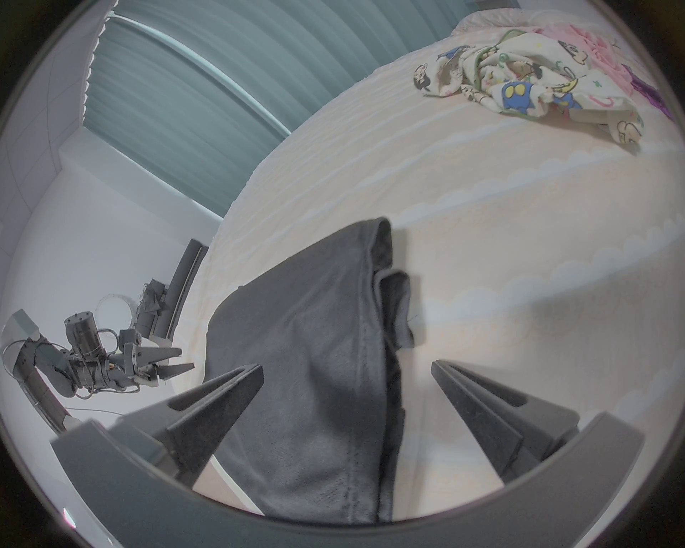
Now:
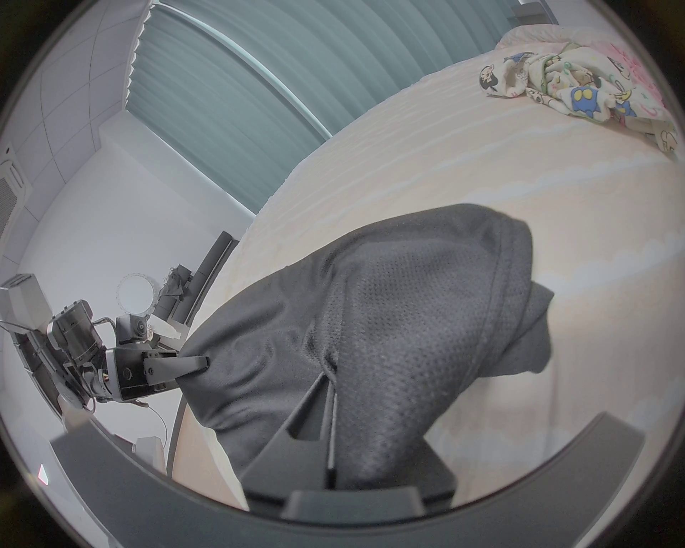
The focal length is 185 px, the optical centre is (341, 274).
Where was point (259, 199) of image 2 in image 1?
[225, 202]
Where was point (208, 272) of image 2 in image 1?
[182, 283]
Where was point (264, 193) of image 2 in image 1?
[229, 197]
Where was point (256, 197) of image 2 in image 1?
[221, 201]
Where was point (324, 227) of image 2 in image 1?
[271, 245]
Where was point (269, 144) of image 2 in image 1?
[229, 146]
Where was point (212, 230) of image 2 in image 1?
[181, 239]
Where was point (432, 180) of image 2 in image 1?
[353, 200]
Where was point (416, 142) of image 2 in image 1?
[350, 153]
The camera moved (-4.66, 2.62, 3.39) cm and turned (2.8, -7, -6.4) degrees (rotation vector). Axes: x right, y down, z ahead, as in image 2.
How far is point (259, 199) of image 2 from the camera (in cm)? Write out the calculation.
In image 1: (225, 202)
Lens distortion: too large to triangulate
Depth by eye ≈ 210.0 cm
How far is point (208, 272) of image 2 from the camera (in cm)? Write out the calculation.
In image 1: (182, 283)
Lens distortion: too large to triangulate
Depth by eye ≈ 184.0 cm
